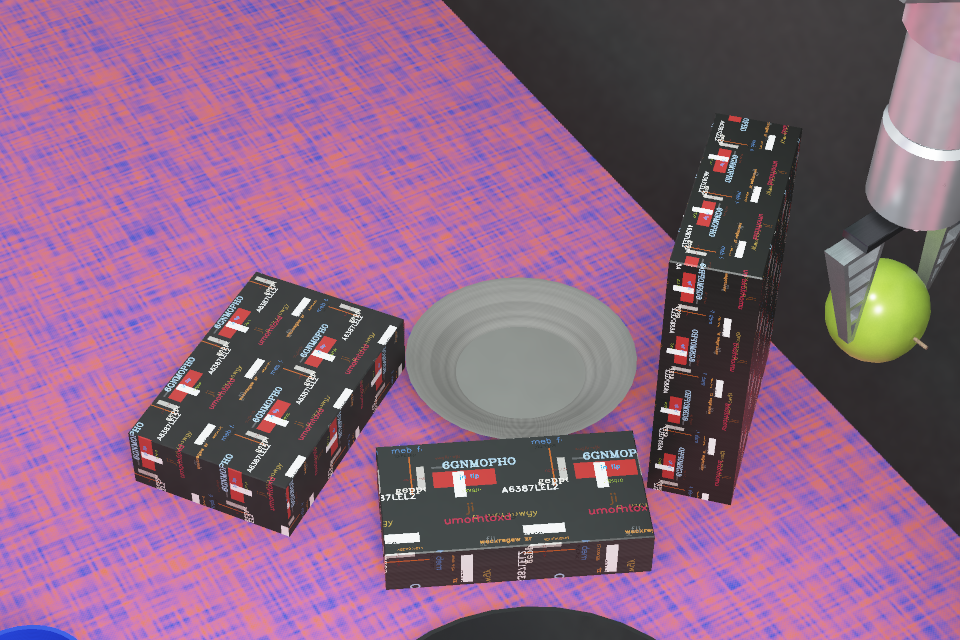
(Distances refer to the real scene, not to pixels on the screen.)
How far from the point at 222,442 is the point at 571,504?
23.8 centimetres

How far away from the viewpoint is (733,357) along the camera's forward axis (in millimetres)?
1316

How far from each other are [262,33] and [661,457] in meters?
0.62

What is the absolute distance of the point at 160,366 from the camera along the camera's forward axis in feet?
4.93

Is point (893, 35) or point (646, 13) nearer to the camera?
point (893, 35)

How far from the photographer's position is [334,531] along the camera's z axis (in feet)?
4.57

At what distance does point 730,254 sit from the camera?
1.28 meters

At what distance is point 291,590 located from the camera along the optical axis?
1354mm

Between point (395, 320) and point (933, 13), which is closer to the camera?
point (933, 13)

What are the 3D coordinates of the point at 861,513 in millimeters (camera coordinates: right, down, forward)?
(261, 133, 1407)

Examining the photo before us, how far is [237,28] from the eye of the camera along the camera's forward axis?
180.8 cm

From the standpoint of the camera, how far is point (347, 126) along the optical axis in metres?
1.71

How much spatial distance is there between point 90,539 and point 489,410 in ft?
0.97

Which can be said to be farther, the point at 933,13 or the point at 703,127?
the point at 703,127

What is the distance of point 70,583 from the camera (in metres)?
1.36

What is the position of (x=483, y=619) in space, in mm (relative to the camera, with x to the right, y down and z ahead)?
(2, 187, 1284)

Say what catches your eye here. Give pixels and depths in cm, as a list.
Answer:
- box (269,402): 140.9 cm

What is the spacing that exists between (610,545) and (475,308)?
0.26 metres
